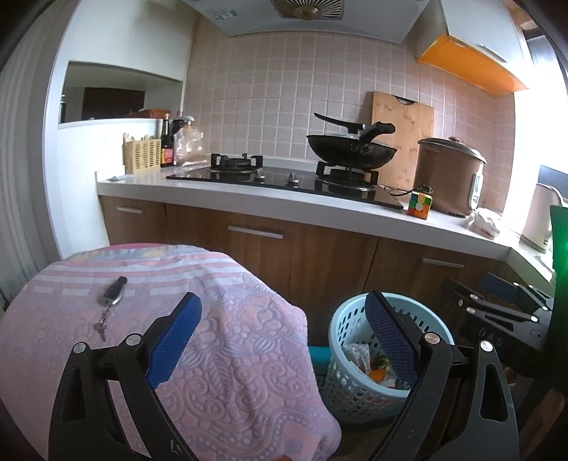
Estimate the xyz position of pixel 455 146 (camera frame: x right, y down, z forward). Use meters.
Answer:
(0.522, -0.269, 0.475)

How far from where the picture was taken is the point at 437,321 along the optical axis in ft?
1.197

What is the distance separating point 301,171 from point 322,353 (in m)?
0.723

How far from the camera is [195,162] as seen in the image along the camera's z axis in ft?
3.196

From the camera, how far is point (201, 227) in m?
0.575

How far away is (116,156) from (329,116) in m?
0.964

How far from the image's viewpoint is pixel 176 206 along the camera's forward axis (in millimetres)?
566

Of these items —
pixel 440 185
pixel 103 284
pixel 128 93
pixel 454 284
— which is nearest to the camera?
pixel 454 284

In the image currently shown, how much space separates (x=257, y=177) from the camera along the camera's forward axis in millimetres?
606

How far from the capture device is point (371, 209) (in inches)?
18.85

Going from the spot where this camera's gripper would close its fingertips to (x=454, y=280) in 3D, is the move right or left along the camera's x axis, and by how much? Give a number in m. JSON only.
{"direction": "right", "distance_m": 0.156}

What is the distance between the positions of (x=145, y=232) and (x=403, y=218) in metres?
0.773

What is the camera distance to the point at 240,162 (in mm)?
772

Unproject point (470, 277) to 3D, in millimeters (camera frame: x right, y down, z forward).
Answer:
(533, 122, 447)

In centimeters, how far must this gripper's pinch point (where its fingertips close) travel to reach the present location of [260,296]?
23.9

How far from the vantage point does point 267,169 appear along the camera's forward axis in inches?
34.63

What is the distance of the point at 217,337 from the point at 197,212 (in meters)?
0.386

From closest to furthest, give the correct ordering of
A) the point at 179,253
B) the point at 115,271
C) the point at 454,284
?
the point at 454,284, the point at 115,271, the point at 179,253

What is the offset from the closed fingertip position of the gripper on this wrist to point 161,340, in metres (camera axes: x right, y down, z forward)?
(-0.048, 0.007, -0.062)

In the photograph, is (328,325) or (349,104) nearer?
(328,325)

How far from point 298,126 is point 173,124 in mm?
624

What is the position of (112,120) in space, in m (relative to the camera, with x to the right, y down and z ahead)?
(-0.701, -0.469, 0.589)

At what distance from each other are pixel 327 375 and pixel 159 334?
1.435 ft

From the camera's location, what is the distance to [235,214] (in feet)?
1.749

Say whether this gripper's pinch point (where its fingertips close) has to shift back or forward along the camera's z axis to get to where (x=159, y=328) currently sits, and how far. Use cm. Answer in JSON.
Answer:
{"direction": "back", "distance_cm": 5.6}

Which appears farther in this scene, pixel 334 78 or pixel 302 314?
pixel 334 78
